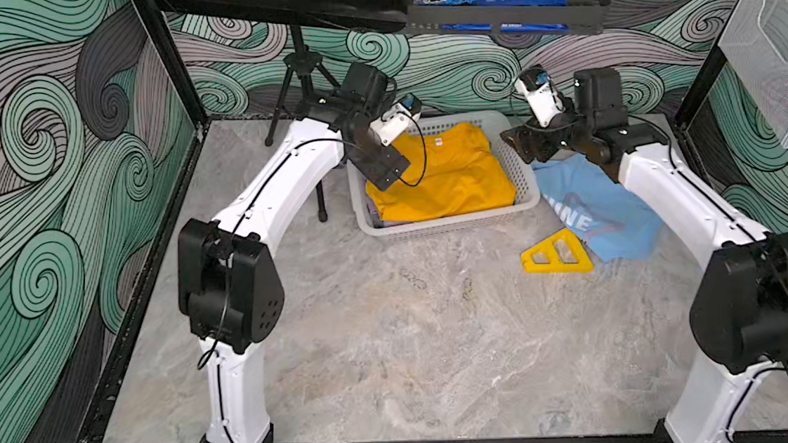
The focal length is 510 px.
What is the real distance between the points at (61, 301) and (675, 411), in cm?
90.4
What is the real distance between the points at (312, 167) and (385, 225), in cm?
38.7
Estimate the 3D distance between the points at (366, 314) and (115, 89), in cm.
62.4
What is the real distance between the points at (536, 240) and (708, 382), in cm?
46.0
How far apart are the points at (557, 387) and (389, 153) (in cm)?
47.0
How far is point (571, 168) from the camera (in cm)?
111.7
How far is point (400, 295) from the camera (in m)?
0.947
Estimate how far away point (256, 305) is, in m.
0.508
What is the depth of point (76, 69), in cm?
83.7
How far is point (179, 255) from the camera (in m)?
0.511
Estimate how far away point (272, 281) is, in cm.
52.6
